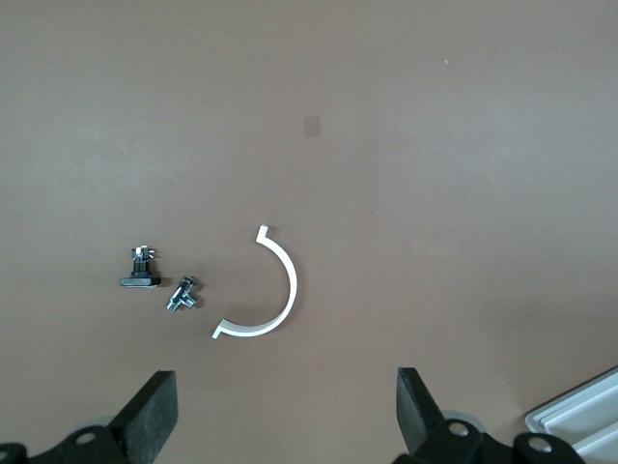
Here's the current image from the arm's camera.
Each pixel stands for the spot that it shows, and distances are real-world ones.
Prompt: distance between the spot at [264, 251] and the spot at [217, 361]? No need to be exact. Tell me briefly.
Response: It comes to 197 mm.

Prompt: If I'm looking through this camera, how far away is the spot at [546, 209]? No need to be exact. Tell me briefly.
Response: I'd say 552 mm.

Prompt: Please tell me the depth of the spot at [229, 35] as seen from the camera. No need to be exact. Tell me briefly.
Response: It's about 552 mm away.

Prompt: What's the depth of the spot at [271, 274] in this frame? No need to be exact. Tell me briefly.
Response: Around 588 mm.

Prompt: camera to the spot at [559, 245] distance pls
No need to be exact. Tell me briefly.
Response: Roughly 556 mm from the viewpoint.

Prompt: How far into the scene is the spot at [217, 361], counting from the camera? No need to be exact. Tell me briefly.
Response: I'd say 609 mm.

